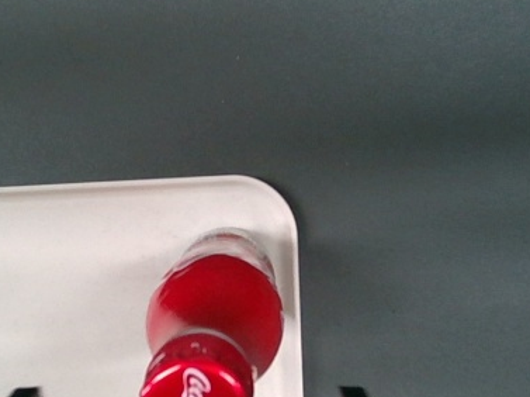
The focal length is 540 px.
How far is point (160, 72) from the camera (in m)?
0.303
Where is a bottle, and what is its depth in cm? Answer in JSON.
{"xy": [215, 307], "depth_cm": 18.3}
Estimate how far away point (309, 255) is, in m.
0.308
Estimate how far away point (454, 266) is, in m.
0.307
